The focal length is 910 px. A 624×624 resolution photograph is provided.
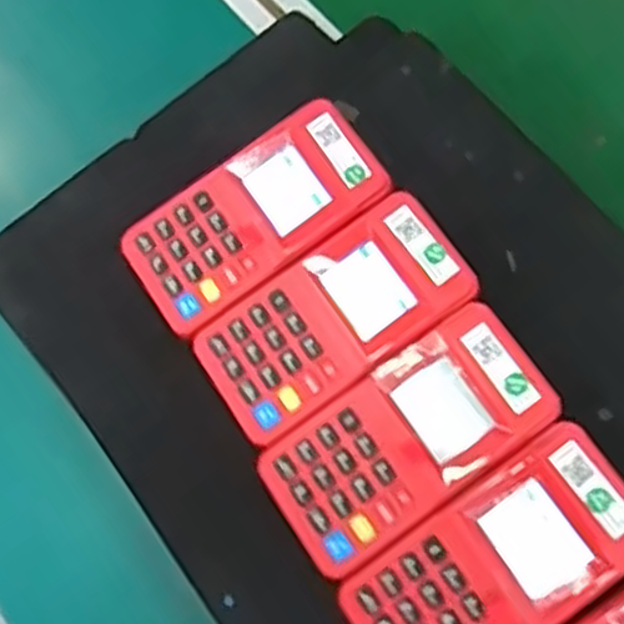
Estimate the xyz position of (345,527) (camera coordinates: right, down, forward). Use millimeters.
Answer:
(14, 89, 389)

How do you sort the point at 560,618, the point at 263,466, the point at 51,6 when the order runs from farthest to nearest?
the point at 51,6, the point at 263,466, the point at 560,618

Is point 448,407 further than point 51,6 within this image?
No

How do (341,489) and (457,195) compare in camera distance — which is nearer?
(341,489)

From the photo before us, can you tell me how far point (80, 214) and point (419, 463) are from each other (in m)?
0.254

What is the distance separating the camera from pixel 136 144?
53.9 centimetres

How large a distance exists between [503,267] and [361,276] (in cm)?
6.8

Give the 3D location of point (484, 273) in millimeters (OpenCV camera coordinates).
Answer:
(81, -18, 422)

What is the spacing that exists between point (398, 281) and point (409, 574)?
123 mm

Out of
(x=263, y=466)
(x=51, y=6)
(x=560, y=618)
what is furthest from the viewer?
(x=51, y=6)

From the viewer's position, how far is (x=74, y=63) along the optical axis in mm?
604

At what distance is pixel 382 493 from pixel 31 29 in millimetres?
398

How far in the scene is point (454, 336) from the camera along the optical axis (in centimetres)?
39.5

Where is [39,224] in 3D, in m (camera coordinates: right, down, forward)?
(-0.157, -0.052, 0.533)

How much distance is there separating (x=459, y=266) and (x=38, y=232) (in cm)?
25.7

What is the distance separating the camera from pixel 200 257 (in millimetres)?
430

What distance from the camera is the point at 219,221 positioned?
0.431 meters

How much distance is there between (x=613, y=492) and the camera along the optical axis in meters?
0.369

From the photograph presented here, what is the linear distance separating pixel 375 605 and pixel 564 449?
10.0 centimetres

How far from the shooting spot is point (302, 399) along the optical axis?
405 millimetres

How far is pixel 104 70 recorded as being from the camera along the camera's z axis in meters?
0.607

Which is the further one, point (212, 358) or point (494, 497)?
point (212, 358)

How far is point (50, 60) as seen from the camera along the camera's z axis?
60.3 centimetres
